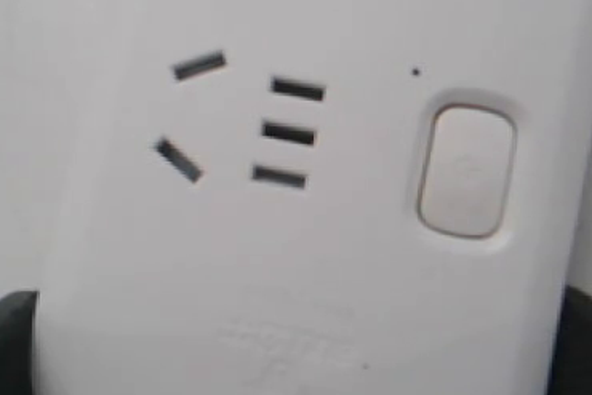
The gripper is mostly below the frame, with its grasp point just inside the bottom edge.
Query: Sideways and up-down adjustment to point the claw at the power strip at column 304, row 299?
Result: right: 0.0 inches / up: 0.6 inches
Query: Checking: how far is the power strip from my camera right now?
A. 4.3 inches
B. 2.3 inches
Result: A
